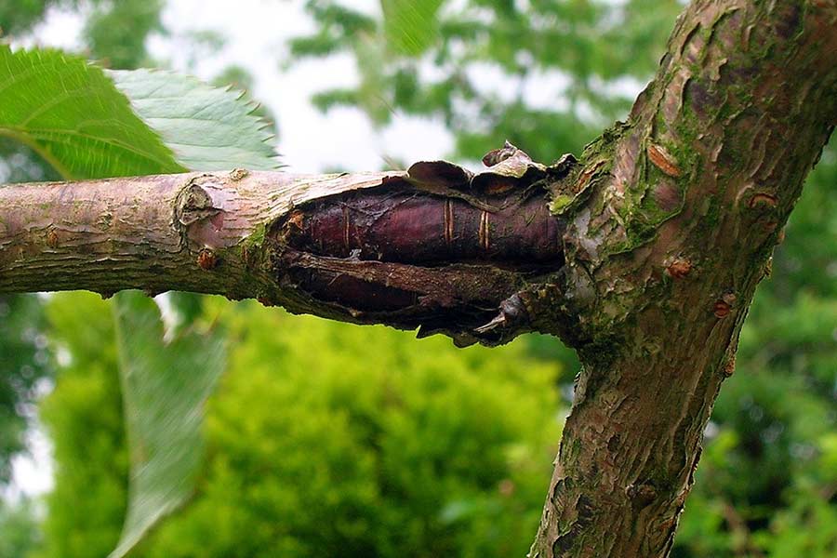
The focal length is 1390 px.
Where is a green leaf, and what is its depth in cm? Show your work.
Position in the image: (199, 120)
Edges: (110, 72), (277, 163)
Size in pixels = √((277 − 110)² + (163 − 72)²) = 190 px
Actual size ≈ 5.5 cm
Distance = focal length × actual size / size in pixels = 1390 × 5.5 / 190 = 40.2 cm
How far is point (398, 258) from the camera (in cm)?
32.9
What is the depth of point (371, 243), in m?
0.329
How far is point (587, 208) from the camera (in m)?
0.321
